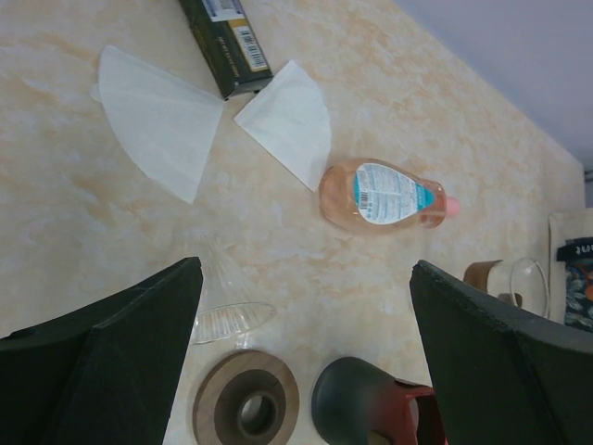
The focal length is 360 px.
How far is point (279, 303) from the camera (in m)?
0.368
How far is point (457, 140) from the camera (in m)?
0.583
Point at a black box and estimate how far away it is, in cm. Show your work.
Location: (219, 25)
Edge pixels: (203, 52), (252, 29)
Apparent size = sqrt((252 - 203)**2 + (52 - 29)**2) = 54 px
Physical size ~ 5.3 cm
Depth = focal length * physical size / apparent size = 360 * 5.3 / 54 = 35.3 cm
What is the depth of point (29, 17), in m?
0.293
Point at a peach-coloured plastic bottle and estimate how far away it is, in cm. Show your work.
Location: (369, 197)
Edge pixels: (389, 164), (389, 232)
Apparent size = 232 - 164 = 68 px
Physical size ~ 7.8 cm
Depth = focal length * physical size / apparent size = 360 * 7.8 / 68 = 41.3 cm
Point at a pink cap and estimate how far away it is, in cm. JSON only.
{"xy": [454, 206], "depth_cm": 48.3}
